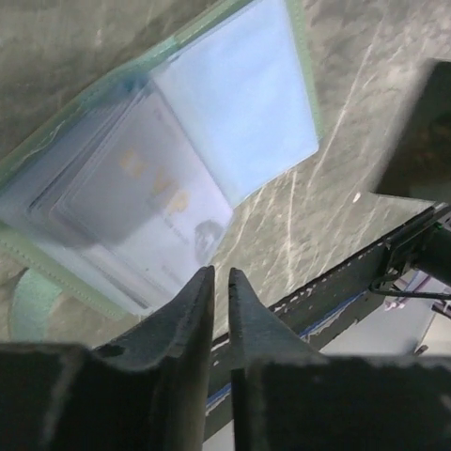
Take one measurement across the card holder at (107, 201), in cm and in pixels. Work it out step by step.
Real size ≈ 17.5 cm
Edges: (36, 270), (305, 45)
Apparent size = √((305 - 36)² + (270 - 45)²) = 351 px
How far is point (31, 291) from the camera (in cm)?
17.5
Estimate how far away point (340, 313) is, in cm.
44.3
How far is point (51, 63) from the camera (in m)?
0.14
